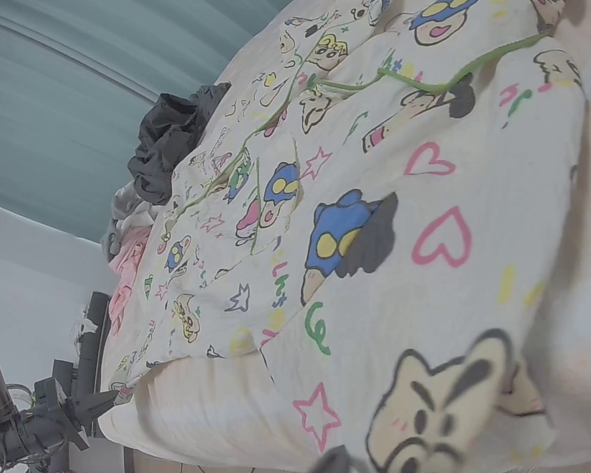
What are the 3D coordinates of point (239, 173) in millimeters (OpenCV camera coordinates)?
(-54, -60, 274)

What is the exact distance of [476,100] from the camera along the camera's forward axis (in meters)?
0.10

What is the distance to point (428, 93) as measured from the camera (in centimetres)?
11.5

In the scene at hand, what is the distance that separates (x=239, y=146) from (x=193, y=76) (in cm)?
153.9

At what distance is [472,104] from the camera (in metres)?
0.10

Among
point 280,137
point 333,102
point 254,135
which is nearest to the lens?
point 333,102

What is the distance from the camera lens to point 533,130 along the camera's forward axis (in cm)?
6.7

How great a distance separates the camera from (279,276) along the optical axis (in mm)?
144

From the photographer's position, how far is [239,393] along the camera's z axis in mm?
160

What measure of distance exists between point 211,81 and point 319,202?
1.76 metres

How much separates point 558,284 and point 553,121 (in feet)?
0.17

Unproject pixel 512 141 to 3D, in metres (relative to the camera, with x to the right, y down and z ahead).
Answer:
(0.066, -0.035, 0.071)

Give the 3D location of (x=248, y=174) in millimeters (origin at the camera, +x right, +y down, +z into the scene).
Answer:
(-41, -53, 247)

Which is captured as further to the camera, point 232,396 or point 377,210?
point 232,396

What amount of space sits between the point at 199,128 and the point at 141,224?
319mm

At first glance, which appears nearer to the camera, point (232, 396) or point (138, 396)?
point (232, 396)

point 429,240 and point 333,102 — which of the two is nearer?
point 429,240

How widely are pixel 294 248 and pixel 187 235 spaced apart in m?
0.28

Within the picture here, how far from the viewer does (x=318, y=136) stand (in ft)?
0.60

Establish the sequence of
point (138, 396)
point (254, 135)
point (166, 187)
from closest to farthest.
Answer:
point (254, 135)
point (138, 396)
point (166, 187)

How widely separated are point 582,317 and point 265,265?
5.72 inches

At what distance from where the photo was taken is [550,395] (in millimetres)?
49

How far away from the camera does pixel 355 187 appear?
123mm
